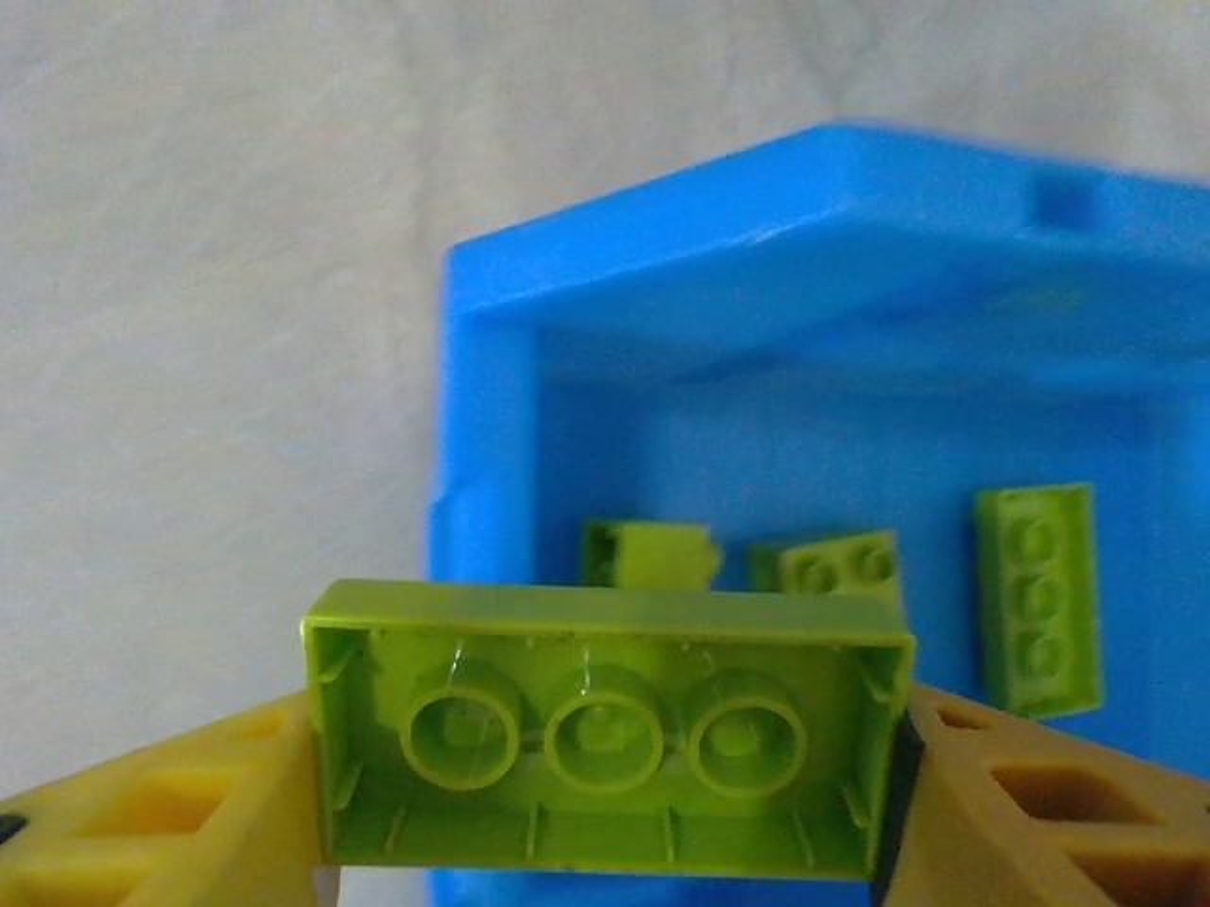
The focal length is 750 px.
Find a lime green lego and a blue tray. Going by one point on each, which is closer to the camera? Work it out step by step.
Lime green lego: at (581, 728), depth: about 8.1 cm
Blue tray: at (834, 325), depth: about 12.8 cm
Compare the depths: 8.1 < 12.8
Closer to the camera: lime green lego
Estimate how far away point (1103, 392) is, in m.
0.21
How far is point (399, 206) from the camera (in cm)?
17.3
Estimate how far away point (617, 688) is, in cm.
7.7
